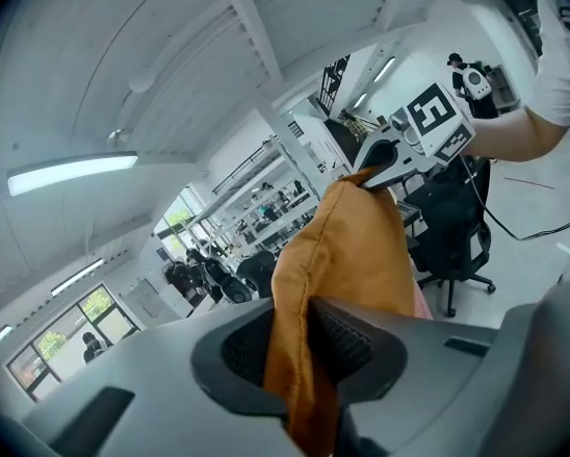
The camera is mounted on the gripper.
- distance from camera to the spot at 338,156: 3.80 meters
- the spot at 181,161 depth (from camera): 2.18 meters
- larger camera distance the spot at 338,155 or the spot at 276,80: the spot at 338,155
